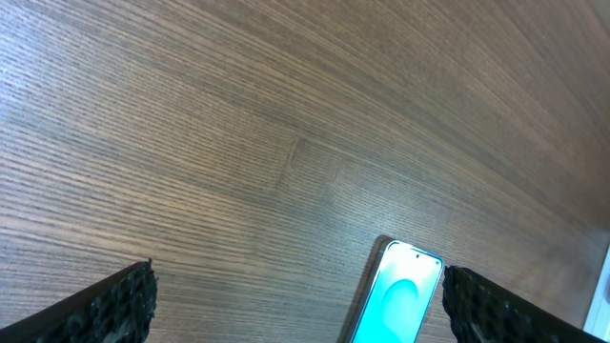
Operator: Estimate how much forward motion is left before the fingertips come level with the phone @ (400,303).
Robot: 0.108 m
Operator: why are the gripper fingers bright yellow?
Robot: they're not yellow, they're black
Operator: Gripper-frame vertical error to the phone @ (400,303)?
Robot: down by 0.135 m
Operator: For the next grasp on the phone @ (400,303), shift left or shift right?
Robot: right
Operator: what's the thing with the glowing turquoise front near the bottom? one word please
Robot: phone
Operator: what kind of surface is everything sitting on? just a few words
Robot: a brown wood-grain surface
